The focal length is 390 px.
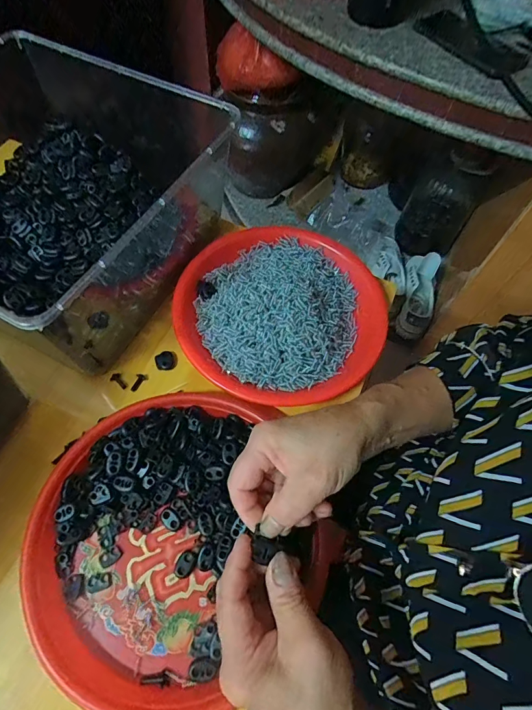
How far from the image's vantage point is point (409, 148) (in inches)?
40.71

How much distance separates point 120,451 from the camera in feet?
1.12

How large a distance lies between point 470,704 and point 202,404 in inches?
10.65

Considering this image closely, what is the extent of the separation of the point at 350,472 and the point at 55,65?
545mm

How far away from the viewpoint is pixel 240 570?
0.25 metres

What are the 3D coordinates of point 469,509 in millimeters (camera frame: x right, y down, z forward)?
(124, 94, 237)

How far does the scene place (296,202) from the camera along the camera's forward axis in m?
1.11

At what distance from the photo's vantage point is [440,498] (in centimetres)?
25.3

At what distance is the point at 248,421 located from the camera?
368 millimetres

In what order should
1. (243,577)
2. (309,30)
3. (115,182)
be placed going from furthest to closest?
(309,30)
(115,182)
(243,577)

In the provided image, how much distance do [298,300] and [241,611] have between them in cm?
27.6

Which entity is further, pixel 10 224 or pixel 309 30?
pixel 309 30

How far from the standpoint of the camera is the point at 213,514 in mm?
336

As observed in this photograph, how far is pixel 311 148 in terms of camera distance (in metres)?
1.10

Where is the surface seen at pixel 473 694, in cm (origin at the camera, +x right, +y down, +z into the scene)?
(10.3, 16.8, 19.3)

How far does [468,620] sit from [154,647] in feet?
0.76

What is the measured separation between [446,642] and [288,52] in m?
0.76

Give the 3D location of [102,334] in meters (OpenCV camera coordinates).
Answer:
(-0.166, -0.021, 0.396)

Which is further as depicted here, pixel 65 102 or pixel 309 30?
pixel 309 30

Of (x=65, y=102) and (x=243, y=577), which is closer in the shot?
(x=243, y=577)

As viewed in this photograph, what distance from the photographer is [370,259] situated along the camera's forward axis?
3.393ft

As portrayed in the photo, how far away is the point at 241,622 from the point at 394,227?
3.668 feet

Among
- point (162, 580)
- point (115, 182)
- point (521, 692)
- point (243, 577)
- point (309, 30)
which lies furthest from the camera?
point (309, 30)
